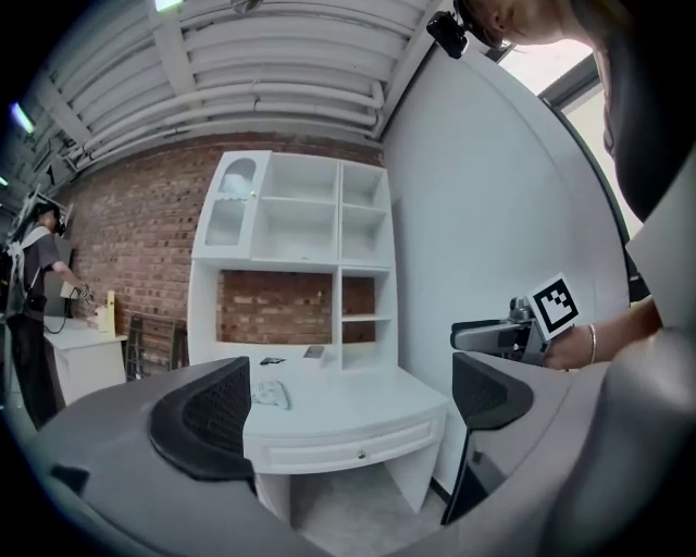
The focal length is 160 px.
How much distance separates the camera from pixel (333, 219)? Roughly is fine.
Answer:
It's 0.88 m away.
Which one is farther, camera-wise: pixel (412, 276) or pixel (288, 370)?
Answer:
I'd go with pixel (412, 276).
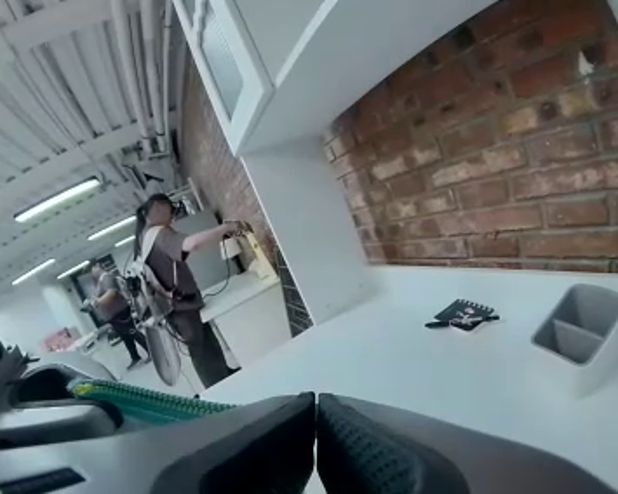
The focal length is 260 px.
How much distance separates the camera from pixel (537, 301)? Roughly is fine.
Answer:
It's 0.35 m away.
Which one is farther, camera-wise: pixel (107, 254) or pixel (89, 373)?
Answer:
I'd go with pixel (107, 254).
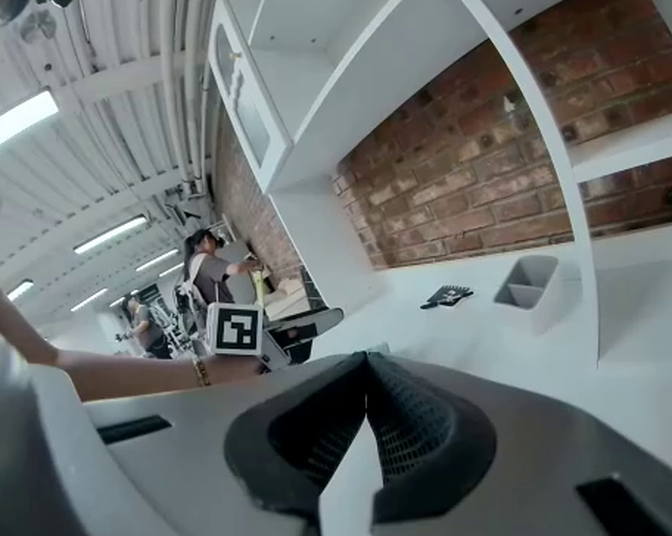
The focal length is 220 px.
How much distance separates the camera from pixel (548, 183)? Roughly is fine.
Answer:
It's 0.32 m away.
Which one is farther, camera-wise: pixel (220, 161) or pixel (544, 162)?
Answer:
I'd go with pixel (220, 161).
